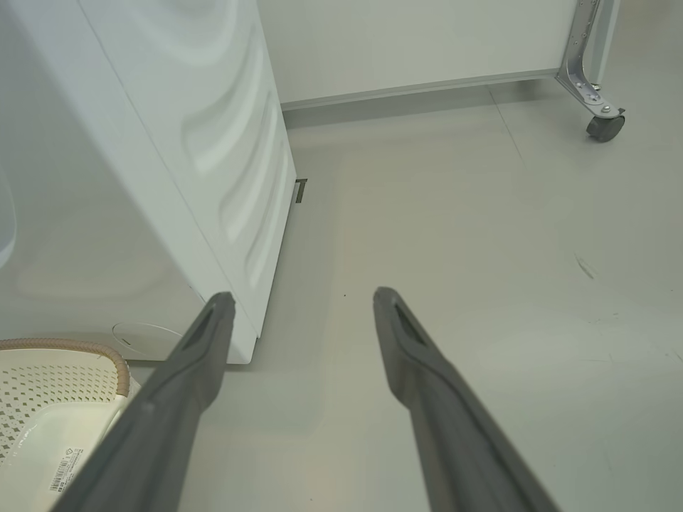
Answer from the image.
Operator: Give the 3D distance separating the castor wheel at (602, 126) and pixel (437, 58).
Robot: 34.6cm
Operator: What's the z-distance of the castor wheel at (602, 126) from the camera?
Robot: 70.4cm
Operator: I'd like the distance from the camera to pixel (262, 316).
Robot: 50.5cm
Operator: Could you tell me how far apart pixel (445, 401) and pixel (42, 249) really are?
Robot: 37.5cm
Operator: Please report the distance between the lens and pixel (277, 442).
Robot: 42.0cm
